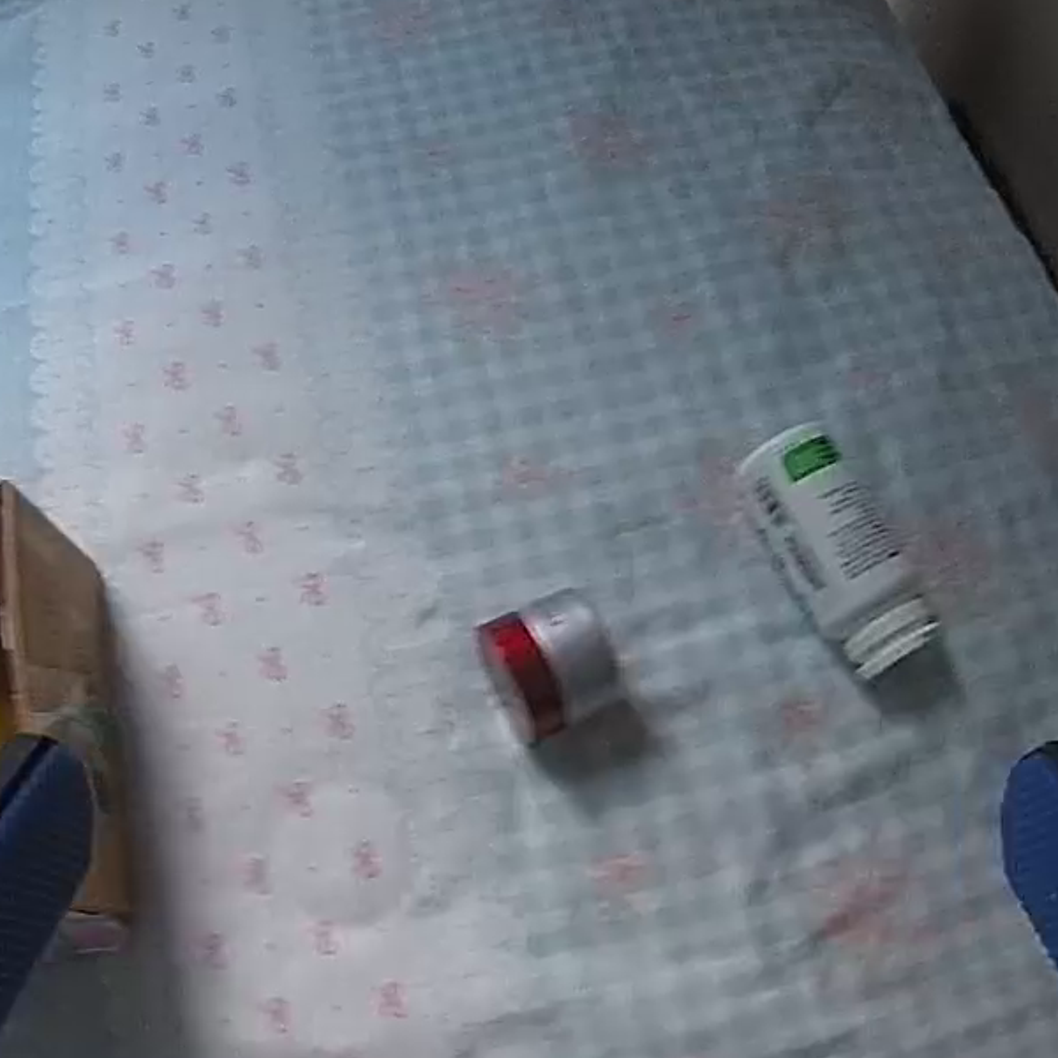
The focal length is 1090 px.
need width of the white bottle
Best guess: 0.047 m.
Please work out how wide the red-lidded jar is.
I'd put it at 0.049 m.
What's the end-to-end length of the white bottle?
I'd guess 0.110 m.
